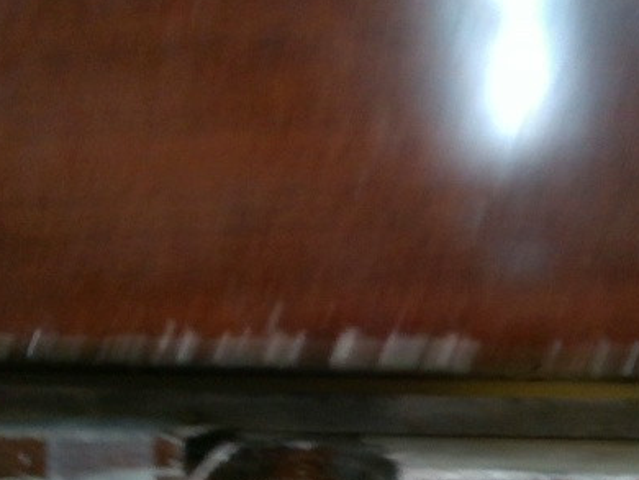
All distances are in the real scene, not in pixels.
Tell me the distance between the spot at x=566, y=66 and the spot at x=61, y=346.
0.127 metres
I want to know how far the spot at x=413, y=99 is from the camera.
0.141 metres
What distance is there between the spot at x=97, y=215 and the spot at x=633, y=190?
0.119 metres
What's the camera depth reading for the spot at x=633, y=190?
0.135 metres
